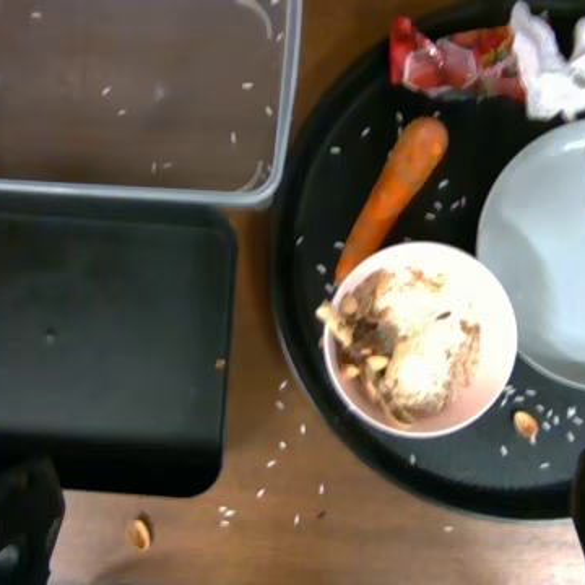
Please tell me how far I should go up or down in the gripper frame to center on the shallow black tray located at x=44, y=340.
down 12.3 cm
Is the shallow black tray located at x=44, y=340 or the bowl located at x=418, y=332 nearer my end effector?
the bowl
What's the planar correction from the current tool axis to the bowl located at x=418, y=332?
right 6.5 cm, down 10.6 cm
